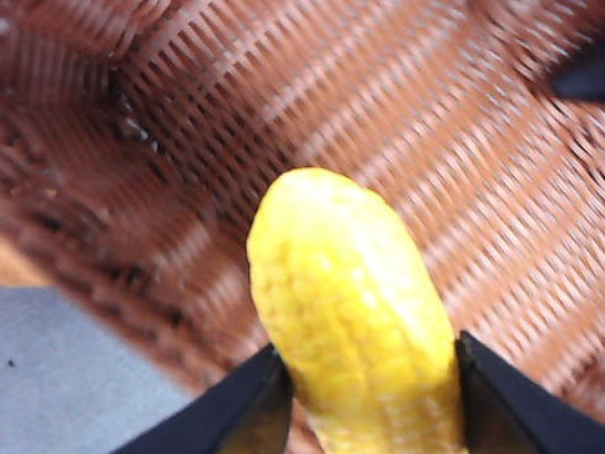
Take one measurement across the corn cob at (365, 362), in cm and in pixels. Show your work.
Real span ~ 4.1 cm
Edges: (296, 394), (451, 324)
Apparent span = sqrt((451 - 296)**2 + (394 - 324)**2) = 170 px
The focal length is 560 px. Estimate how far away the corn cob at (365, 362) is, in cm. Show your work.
Depth = focal length * real span / apparent span = 560 * 4.1 / 170 = 13.5 cm
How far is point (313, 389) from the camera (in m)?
0.134
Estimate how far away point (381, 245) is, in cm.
12.6
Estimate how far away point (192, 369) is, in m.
0.119
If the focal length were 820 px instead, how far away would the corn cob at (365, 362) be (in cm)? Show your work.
Depth = focal length * real span / apparent span = 820 * 4.1 / 170 = 19.8 cm
